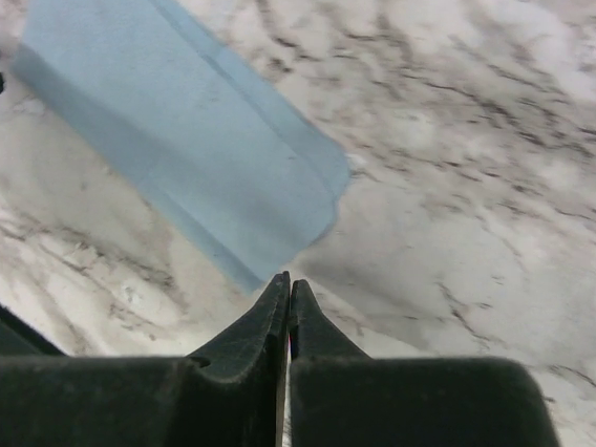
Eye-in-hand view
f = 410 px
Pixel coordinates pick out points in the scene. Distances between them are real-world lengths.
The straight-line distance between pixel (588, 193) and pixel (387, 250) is 2.4 inches.
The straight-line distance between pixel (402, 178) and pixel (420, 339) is 2.5 inches.
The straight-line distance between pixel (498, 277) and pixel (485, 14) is 3.1 inches.
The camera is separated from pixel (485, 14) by 4.1 inches.
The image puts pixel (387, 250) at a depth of 5.6 inches.
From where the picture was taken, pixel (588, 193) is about 4.4 inches away.
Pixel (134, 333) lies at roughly 8.7 inches from the camera.
